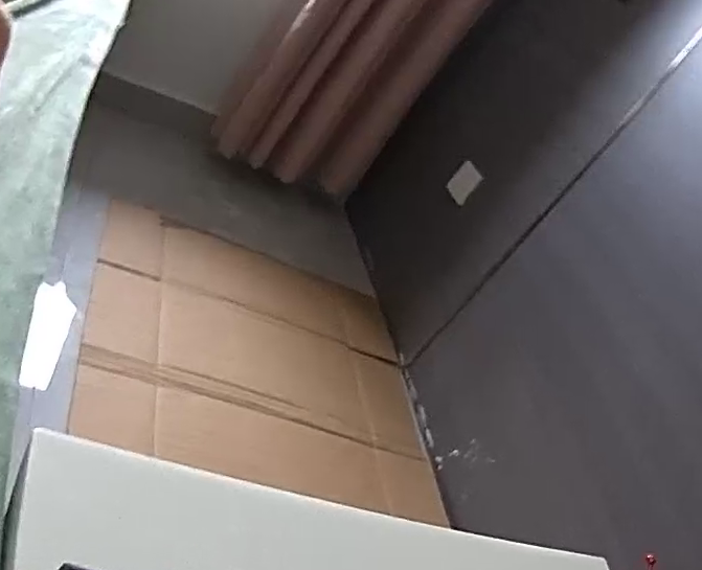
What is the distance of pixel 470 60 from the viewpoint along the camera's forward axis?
64.39 inches

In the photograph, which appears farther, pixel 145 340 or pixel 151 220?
pixel 151 220

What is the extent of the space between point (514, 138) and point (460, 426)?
64.0cm

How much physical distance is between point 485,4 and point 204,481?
1556 mm

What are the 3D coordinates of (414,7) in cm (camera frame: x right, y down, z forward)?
(17.1, -69.3, 148.9)

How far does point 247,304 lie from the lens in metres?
1.264

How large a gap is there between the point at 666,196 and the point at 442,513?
688 mm

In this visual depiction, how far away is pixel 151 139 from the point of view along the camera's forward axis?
1593mm

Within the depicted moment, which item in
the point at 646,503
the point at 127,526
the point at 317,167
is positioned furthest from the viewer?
the point at 317,167

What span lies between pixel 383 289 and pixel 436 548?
1.238 m

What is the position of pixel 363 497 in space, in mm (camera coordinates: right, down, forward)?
(24, 347, 1021)

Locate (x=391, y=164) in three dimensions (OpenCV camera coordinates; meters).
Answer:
(0.117, -0.338, 1.779)

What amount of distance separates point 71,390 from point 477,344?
750 millimetres

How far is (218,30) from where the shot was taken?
5.127ft

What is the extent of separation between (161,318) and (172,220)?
0.335 m

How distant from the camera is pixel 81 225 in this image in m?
1.164

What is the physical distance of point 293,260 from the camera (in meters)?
1.505

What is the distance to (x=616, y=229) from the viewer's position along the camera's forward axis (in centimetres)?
104.8

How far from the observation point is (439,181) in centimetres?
154.8

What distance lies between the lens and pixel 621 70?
115.6 centimetres

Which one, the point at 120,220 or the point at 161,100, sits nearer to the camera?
the point at 120,220

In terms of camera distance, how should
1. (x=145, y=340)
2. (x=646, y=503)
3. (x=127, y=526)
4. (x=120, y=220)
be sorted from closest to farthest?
(x=127, y=526) < (x=646, y=503) < (x=145, y=340) < (x=120, y=220)

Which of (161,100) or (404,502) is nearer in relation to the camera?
(404,502)
